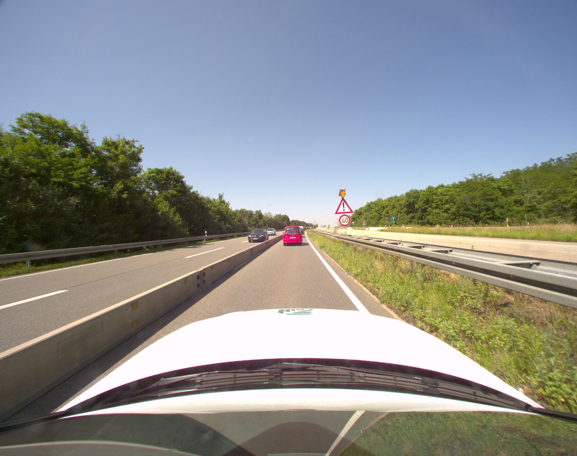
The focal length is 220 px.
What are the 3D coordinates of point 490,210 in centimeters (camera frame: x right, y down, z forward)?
(3737, -311, 4078)

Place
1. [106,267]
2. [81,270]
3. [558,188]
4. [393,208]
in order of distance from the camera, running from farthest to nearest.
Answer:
[393,208]
[558,188]
[106,267]
[81,270]

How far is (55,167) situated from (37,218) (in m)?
3.18

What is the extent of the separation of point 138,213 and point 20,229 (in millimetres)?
7369

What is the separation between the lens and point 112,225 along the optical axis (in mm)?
13863

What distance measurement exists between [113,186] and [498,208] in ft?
179

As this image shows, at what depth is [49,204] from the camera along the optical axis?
10486mm

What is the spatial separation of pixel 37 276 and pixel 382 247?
38.4 feet

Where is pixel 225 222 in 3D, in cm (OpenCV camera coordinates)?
(-1155, -78, 3709)

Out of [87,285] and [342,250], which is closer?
[87,285]

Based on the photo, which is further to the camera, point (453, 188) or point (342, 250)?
point (453, 188)

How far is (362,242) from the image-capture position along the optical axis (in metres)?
8.90

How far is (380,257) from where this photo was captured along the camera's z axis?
720 cm

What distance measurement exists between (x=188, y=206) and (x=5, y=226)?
57.3ft

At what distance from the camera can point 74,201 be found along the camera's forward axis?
461 inches

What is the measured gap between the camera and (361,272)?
6.23 metres

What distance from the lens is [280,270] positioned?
7.76 metres

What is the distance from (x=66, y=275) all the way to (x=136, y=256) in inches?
206

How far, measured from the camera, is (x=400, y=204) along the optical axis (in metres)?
61.1

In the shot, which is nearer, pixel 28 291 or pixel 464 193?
pixel 28 291

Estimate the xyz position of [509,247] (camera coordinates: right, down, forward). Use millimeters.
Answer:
(9299, 877, 9236)

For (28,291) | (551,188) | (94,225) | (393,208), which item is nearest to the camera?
(28,291)

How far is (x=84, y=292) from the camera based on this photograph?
541 cm
